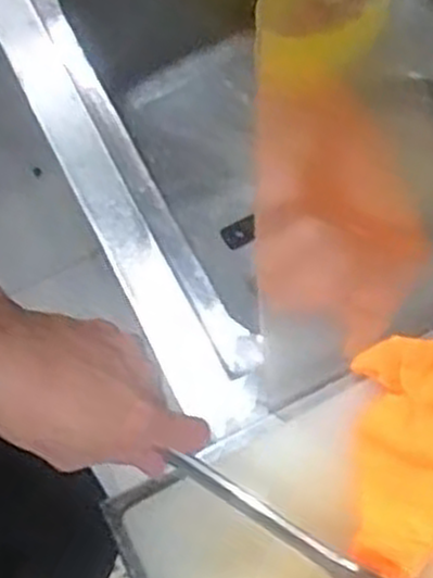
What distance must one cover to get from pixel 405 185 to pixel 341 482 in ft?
1.751

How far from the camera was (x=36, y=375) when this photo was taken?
0.448m

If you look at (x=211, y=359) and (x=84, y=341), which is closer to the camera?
(x=84, y=341)

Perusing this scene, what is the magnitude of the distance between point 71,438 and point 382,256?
63.5 centimetres

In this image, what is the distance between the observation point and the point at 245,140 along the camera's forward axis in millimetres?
1128

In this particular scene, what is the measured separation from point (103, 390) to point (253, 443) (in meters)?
0.228

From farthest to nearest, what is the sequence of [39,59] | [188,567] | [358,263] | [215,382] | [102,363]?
[358,263]
[39,59]
[215,382]
[188,567]
[102,363]

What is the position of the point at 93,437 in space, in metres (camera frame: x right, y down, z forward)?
(-0.066, 0.079, 0.468)

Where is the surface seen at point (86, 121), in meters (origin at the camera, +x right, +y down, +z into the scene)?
(-0.130, -0.168, 0.866)

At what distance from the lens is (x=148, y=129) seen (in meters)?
1.155

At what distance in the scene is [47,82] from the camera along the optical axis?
0.894 m

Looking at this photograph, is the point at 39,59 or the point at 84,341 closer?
the point at 84,341

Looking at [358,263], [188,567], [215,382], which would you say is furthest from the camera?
[358,263]

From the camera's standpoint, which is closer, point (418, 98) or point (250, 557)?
point (250, 557)

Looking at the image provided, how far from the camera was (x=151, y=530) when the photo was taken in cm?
63.1

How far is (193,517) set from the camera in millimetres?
637

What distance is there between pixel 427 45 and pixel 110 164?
1.630ft

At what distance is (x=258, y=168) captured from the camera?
1.115 meters

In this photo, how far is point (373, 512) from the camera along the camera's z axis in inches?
23.58

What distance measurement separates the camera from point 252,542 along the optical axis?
62.8 centimetres

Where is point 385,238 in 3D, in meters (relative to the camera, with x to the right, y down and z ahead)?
(0.202, -0.061, 1.026)

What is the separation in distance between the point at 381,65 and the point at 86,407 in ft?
2.565

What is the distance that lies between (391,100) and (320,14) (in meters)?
0.144
